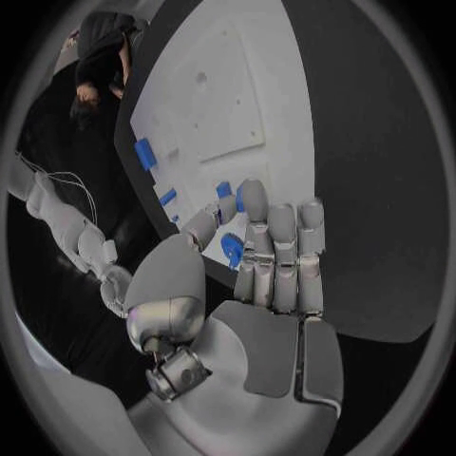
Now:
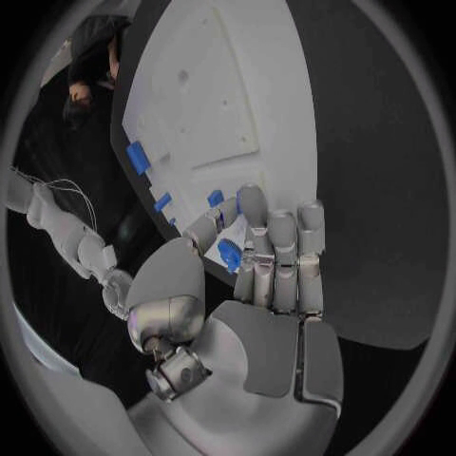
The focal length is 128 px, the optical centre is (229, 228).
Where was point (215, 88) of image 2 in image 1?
[229, 89]
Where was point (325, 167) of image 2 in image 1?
[322, 158]
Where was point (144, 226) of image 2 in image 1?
[143, 228]
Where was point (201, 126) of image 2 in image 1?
[214, 122]
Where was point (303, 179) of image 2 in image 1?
[303, 169]
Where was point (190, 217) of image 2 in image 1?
[193, 211]
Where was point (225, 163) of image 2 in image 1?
[233, 157]
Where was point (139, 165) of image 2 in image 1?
[145, 162]
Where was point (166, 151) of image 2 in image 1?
[175, 147]
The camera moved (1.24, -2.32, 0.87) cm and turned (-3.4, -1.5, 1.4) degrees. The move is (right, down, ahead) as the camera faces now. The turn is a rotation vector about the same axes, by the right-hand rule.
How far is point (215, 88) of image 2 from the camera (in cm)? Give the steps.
Match in image 1: (229, 89)
Lens distortion: too large to triangulate
Depth by eye ≈ 8.9 cm
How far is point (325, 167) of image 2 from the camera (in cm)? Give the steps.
Match in image 1: (322, 158)
Lens distortion: too large to triangulate
Depth by eye ≈ 8.9 cm
